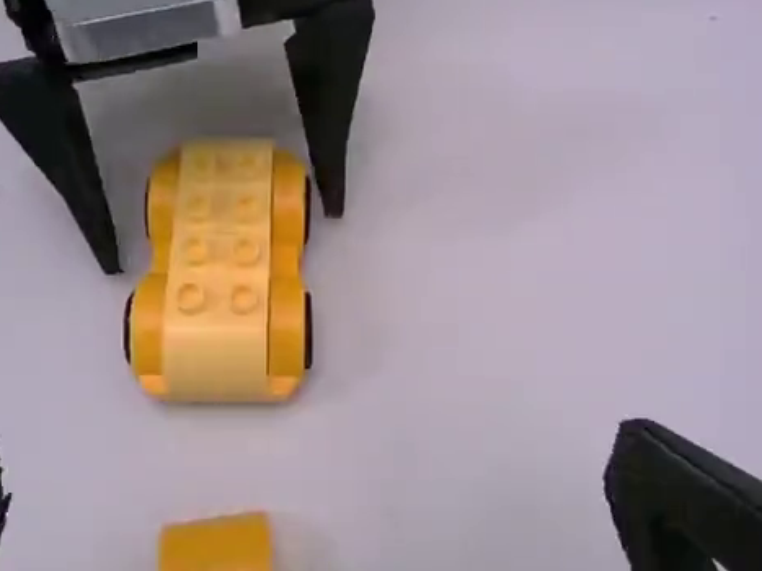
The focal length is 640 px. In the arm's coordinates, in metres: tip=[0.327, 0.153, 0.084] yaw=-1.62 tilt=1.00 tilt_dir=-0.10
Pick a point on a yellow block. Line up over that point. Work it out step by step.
Yellow block: at (216, 563)
Where the gripper would land: (284, 538)
Offset right in the image ≈ -0.020 m
Offset up in the image ≈ -0.008 m
Image right, in the arm's axes = (cos(yaw), sin(yaw)) = (cos(-1.62), sin(-1.62)) = (-0.049, -0.999)
Image up, in the arm's axes = (-sin(yaw), cos(yaw)) = (0.999, -0.049)
Move = offset right * image right + offset up * image up = -0.020 * (-0.049, -0.999) + (-0.008) * (0.999, -0.049) = (-0.007, 0.020) m
New position = tip + move = (0.327, 0.153) + (-0.007, 0.020) = (0.320, 0.173) m
Distance to move = sqrt((-0.007)^2 + 0.020^2) = 0.021 m
Lined up before moving (within 0.02 m)? 0.021 >= 0.02, so no
